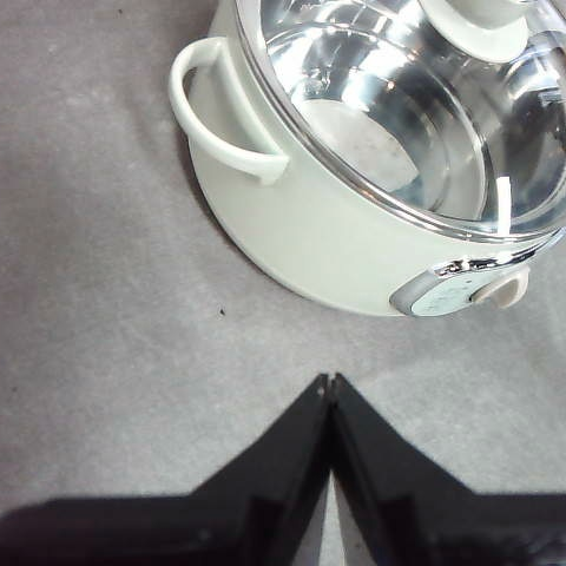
the pot at (298, 236) left/right from fingers:
left by 17 millimetres
the pot at (298, 236) camera range:
290 millimetres
